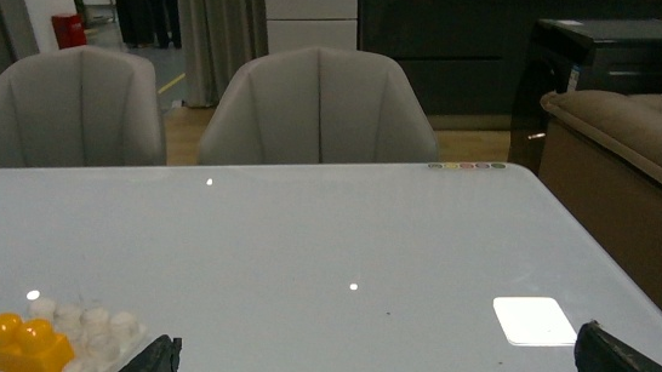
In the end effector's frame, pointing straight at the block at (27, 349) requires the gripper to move down.
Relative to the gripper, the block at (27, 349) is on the left.
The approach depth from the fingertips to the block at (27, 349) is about 22.1 cm.
